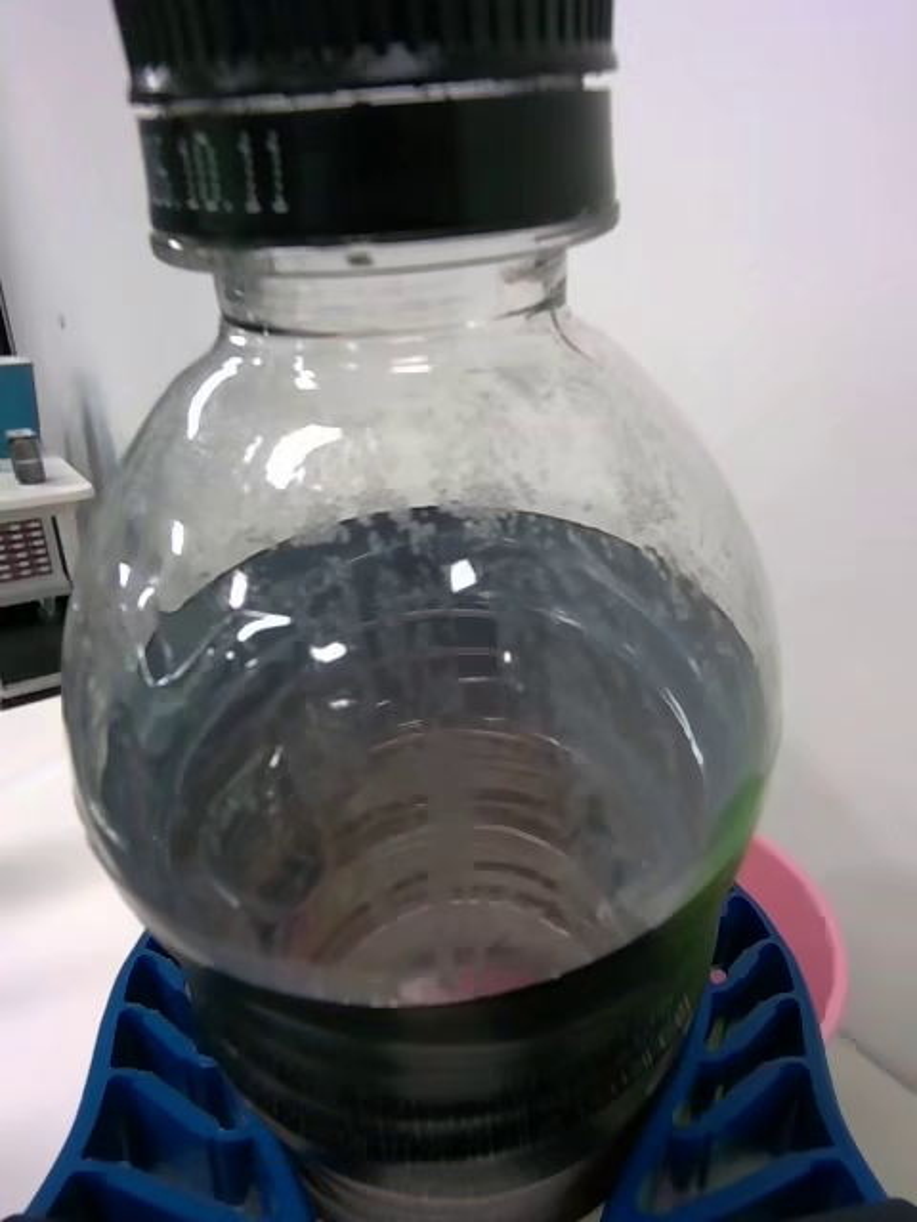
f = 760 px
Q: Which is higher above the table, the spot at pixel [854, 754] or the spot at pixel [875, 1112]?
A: spot at pixel [854, 754]
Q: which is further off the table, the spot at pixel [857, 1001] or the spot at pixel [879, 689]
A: spot at pixel [879, 689]
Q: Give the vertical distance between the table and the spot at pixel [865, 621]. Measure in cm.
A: 27.1
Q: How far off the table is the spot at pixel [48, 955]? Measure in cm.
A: 0.0
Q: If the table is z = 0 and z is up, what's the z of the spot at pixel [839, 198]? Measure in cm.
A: 47.9
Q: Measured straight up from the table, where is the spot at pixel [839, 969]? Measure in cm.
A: 22.1
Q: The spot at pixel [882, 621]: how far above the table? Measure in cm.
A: 27.4
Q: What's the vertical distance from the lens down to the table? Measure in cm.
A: 43.9
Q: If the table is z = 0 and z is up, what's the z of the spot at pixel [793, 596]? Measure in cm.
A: 27.3
